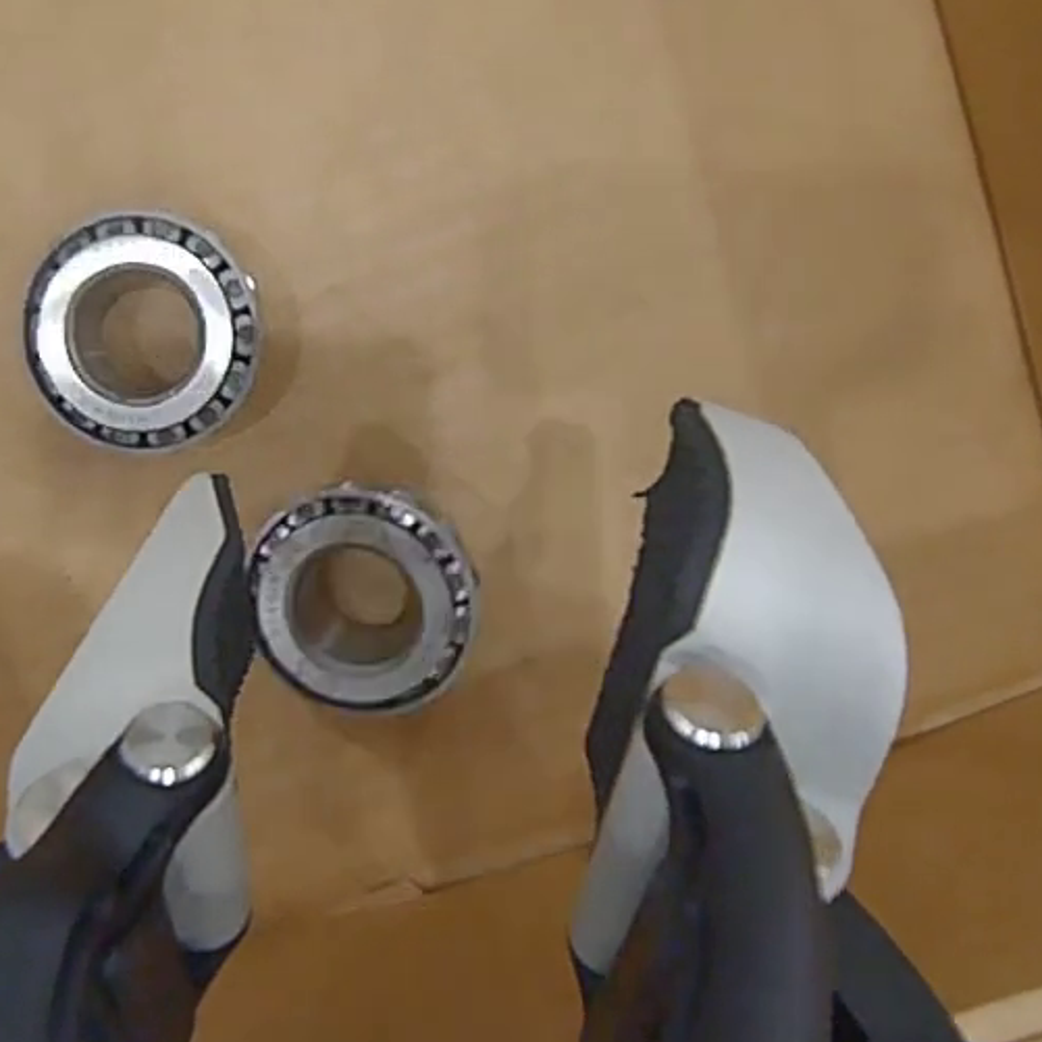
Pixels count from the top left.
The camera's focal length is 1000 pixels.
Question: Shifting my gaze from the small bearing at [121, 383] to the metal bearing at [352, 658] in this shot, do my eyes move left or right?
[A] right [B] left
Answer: A

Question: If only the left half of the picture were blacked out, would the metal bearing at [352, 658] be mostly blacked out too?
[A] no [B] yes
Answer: B

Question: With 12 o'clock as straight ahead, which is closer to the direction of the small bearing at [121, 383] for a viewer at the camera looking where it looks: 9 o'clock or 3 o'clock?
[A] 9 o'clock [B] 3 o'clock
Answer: A

